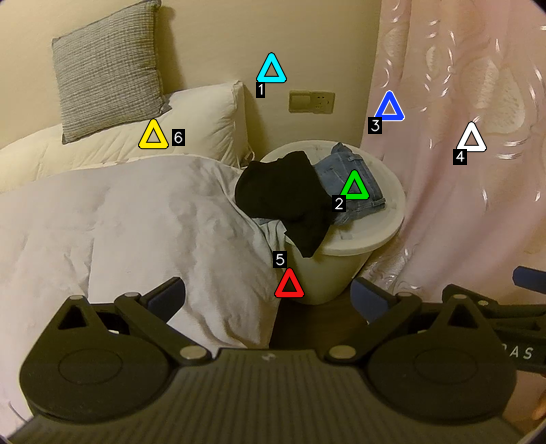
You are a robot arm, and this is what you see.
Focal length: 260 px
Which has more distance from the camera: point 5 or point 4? point 5
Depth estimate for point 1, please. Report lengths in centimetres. approx. 73.3cm
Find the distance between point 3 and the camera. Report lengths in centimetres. approx. 67.0cm
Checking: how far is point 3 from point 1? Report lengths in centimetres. approx. 39.5cm
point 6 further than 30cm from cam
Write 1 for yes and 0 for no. 1
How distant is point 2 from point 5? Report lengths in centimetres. approx. 43.0cm
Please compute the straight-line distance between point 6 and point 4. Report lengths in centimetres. approx. 82.7cm
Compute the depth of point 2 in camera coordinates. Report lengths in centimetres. approx. 64.3cm
